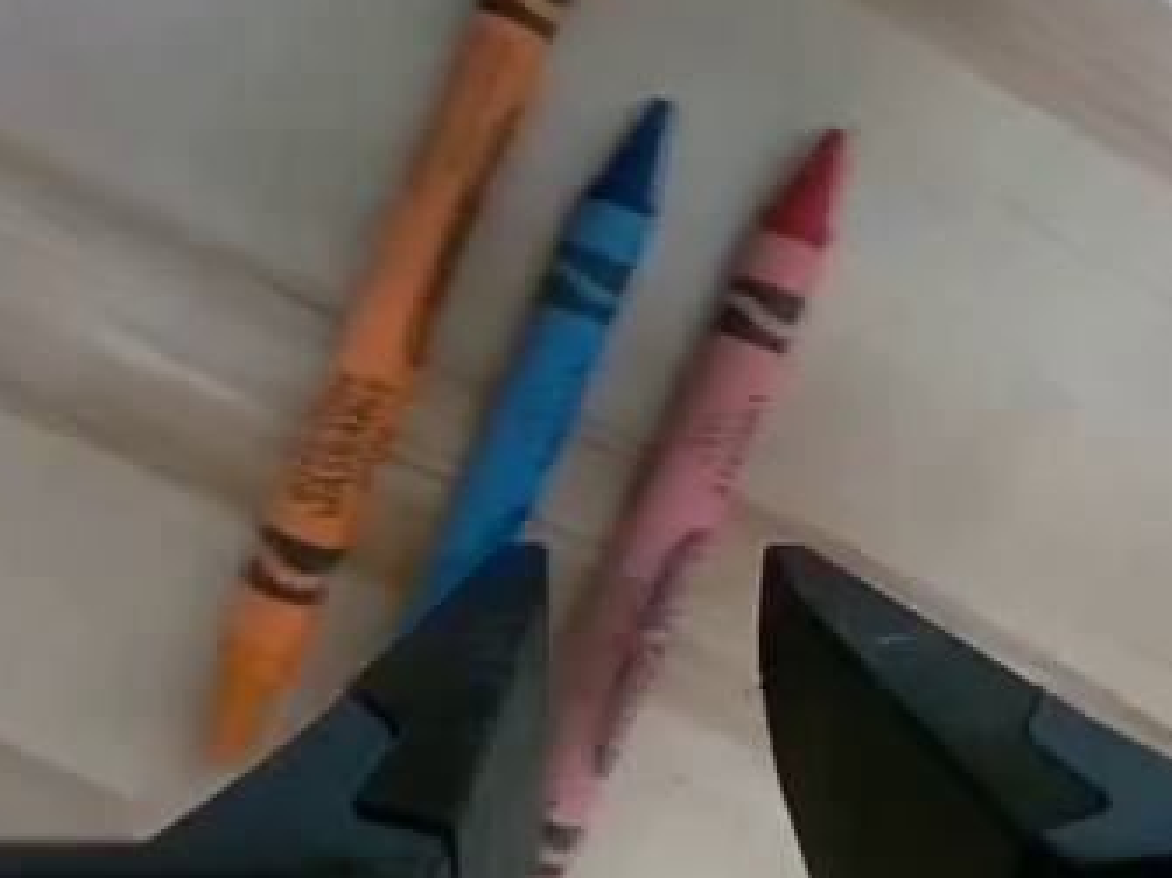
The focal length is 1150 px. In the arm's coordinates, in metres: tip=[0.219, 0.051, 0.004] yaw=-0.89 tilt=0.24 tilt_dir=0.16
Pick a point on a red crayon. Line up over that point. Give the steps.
Red crayon: pixel (617, 645)
Where the gripper would land: (653, 560)
Gap right in the image ≈ -0.004 m
Gap up in the image ≈ -0.010 m
Image right, in the arm's axes = (cos(yaw), sin(yaw)) = (cos(-0.89), sin(-0.89)) = (0.629, -0.777)
Image up, in the arm's axes = (-sin(yaw), cos(yaw)) = (0.777, 0.629)
Move = gap right × image right + gap up × image up = -0.004 × (0.629, -0.777) + (-0.010) × (0.777, 0.629) = (-0.010, -0.003) m
Target = tip + move = (0.219, 0.051) + (-0.010, -0.003) = (0.209, 0.048) m
Length of the move = √((-0.010)² + (-0.003)²) = 0.010 m
Lined up to begin with (within 0.02 m)? 0.010 < 0.02, so yes
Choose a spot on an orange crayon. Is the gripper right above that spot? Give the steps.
Orange crayon: pixel (491, 85)
Where the gripper would land: (653, 560)
Gap right in the image ≈ -0.017 m
Gap up in the image ≈ 0.050 m
Image right, in the arm's axes = (cos(yaw), sin(yaw)) = (cos(-0.89), sin(-0.89)) = (0.629, -0.777)
Image up, in the arm's axes = (-sin(yaw), cos(yaw)) = (0.777, 0.629)
Move = gap right × image right + gap up × image up = -0.017 × (0.629, -0.777) + 0.050 × (0.777, 0.629) = (0.028, 0.045) m
Target = tip + move = (0.219, 0.051) + (0.028, 0.045) = (0.247, 0.096) m
Length of the move = √(0.028² + 0.045²) = 0.053 m
Lined up (within 0.02 m)? 0.053 ≥ 0.02, so no
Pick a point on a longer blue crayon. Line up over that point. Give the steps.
Longer blue crayon: pixel (530, 418)
Where the gripper would land: (653, 560)
Gap right in the image ≈ -0.014 m
Gap up in the image ≈ 0.016 m
Image right, in the arm's axes = (cos(yaw), sin(yaw)) = (cos(-0.89), sin(-0.89)) = (0.629, -0.777)
Image up, in the arm's axes = (-sin(yaw), cos(yaw)) = (0.777, 0.629)
Move = gap right × image right + gap up × image up = -0.014 × (0.629, -0.777) + 0.016 × (0.777, 0.629) = (0.004, 0.021) m
Target = tip + move = (0.219, 0.051) + (0.004, 0.021) = (0.223, 0.072) m
Length of the move = √(0.004² + 0.021²) = 0.021 m
Lined up to begin with (within 0.02 m)? 0.021 ≥ 0.02, so no
